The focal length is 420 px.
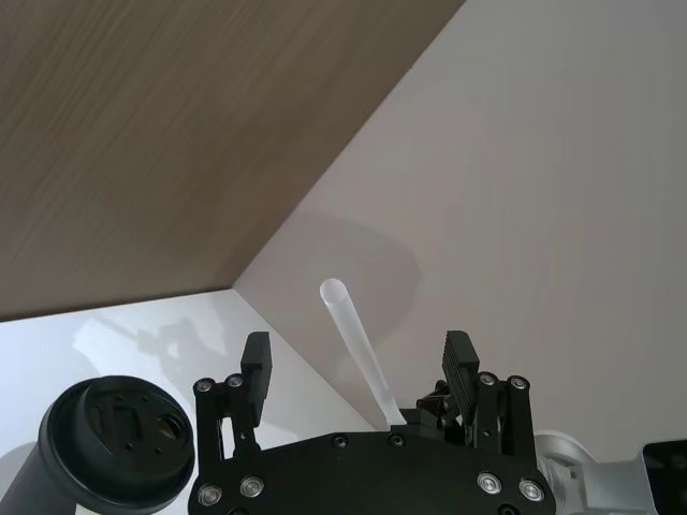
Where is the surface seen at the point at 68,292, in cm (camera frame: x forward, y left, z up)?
(41.9, 27.4, -3.2)

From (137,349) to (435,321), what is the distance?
1.460 feet

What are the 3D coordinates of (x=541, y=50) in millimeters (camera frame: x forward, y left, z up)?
(633, -301, 316)

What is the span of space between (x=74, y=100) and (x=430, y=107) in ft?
1.768

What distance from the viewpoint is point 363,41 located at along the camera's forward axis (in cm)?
51.4

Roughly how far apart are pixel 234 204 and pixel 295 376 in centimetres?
29.7

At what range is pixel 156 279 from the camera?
54.2 centimetres

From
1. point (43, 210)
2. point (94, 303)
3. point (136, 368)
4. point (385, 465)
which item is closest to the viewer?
point (385, 465)

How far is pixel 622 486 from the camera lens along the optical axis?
27.9 centimetres

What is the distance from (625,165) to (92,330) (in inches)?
28.66

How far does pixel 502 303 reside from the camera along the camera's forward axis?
66.8 cm

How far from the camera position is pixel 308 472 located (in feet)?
0.369

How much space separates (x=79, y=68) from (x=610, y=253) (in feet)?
2.217

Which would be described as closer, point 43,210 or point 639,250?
point 43,210

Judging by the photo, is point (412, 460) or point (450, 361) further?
point (450, 361)

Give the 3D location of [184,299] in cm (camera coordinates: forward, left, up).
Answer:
(62.9, 23.6, -6.0)

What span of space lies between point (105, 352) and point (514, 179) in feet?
1.965

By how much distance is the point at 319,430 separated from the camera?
0.597 meters

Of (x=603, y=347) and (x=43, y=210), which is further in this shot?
(x=603, y=347)

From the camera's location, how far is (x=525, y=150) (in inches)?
25.47

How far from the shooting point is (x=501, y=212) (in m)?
0.662

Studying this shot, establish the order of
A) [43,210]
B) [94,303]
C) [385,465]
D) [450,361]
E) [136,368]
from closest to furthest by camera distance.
1. [385,465]
2. [450,361]
3. [43,210]
4. [136,368]
5. [94,303]

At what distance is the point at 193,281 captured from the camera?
0.642 m
